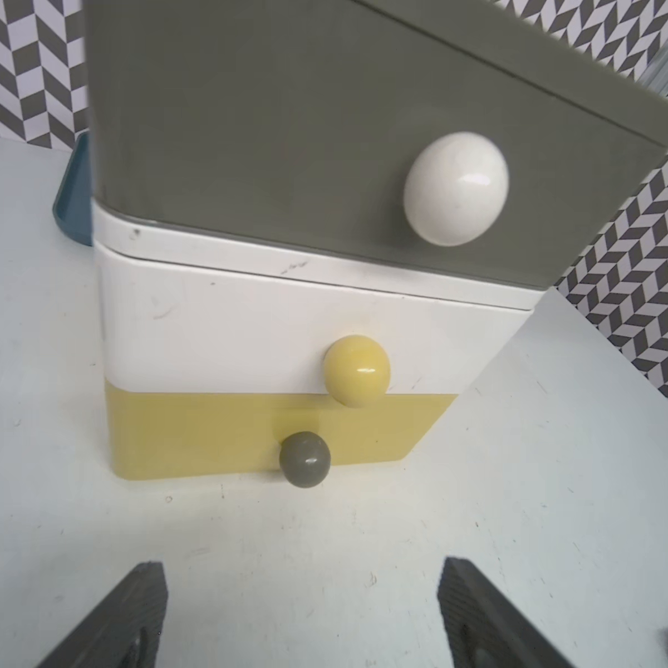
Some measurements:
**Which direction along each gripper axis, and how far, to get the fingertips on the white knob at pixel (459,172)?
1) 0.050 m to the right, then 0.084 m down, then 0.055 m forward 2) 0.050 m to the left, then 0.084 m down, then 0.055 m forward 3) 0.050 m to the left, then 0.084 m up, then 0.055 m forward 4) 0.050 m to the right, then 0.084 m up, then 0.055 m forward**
4

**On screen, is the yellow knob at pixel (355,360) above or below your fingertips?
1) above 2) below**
1

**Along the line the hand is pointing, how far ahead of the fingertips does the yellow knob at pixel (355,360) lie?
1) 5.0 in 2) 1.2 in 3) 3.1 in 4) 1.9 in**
3

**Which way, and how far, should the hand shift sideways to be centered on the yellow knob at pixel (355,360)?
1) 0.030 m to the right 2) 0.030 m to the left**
1

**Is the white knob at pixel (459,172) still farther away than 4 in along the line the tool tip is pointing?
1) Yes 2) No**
2

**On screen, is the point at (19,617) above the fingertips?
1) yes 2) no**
2

